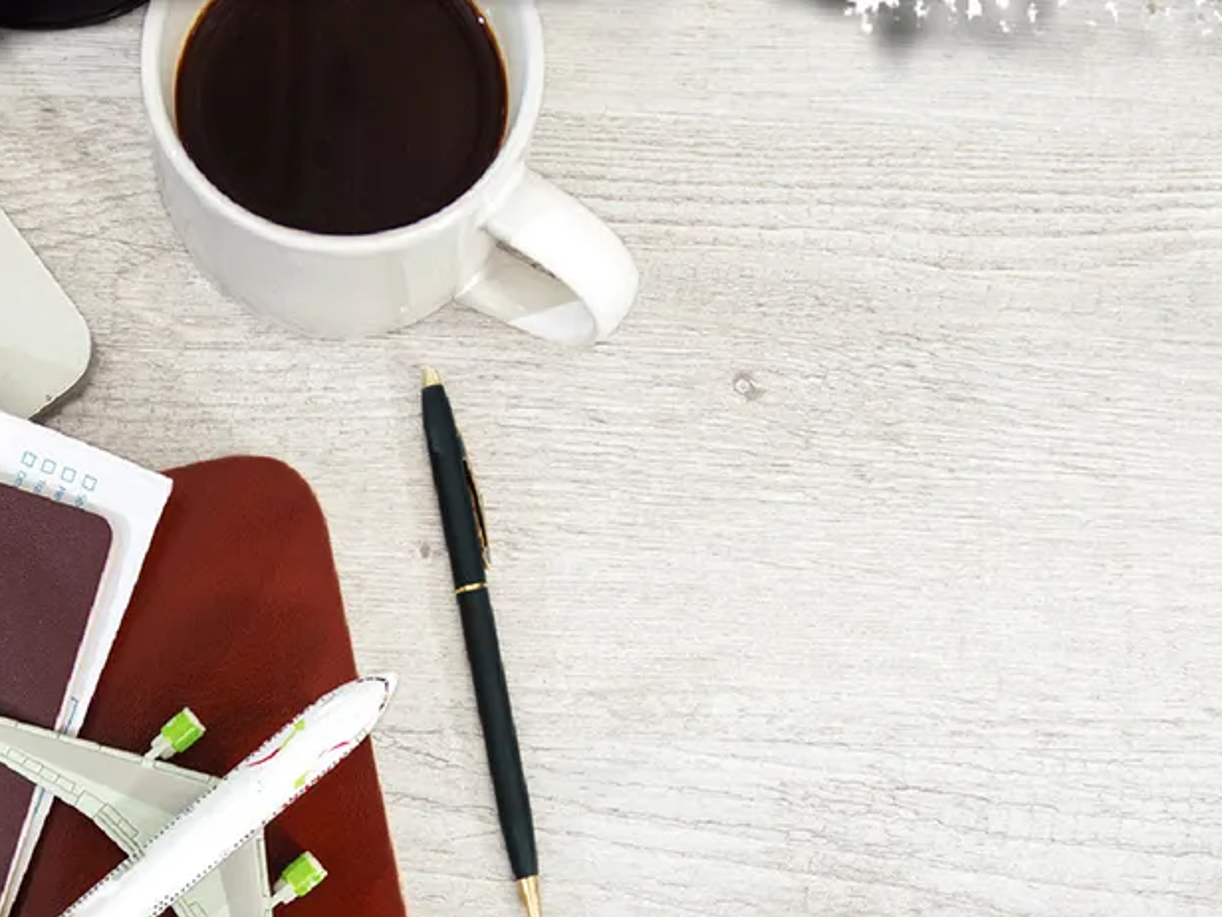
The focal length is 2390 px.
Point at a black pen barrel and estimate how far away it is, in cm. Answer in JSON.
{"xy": [498, 729], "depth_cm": 55.3}
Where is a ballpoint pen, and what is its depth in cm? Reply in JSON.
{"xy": [481, 630], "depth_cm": 55.4}
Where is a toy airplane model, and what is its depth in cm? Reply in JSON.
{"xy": [155, 874], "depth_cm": 51.1}
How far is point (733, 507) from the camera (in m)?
0.566
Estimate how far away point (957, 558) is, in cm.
56.9
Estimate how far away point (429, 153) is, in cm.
51.8
